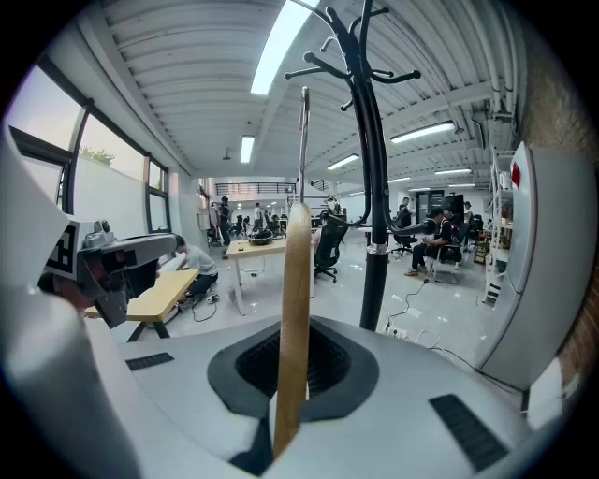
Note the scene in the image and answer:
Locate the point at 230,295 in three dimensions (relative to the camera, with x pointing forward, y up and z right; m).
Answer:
(1.877, -0.772, -1.010)

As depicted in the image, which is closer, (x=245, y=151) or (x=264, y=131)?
(x=264, y=131)

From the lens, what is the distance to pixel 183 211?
9.045 feet

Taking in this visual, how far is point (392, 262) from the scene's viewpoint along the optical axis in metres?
2.848

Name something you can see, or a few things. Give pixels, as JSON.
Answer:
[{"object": "hanger", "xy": [294, 308]}]

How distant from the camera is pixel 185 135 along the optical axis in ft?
6.052

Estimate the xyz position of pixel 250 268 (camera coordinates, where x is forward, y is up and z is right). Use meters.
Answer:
(2.926, -0.575, -1.067)

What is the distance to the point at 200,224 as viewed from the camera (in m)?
3.160

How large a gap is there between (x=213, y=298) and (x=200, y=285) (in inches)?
11.39

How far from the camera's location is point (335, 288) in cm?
203.6

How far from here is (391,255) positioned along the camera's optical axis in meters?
3.233

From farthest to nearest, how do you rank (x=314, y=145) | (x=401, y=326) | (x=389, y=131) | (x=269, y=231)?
(x=314, y=145) → (x=389, y=131) → (x=269, y=231) → (x=401, y=326)

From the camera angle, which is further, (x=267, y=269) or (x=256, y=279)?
(x=267, y=269)

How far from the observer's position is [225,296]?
184.0 cm

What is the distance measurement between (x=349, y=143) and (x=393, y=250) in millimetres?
2915

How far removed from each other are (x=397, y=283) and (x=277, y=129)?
3.500m

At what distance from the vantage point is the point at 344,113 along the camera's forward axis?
190.5 cm

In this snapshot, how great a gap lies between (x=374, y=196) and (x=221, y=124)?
9.812ft
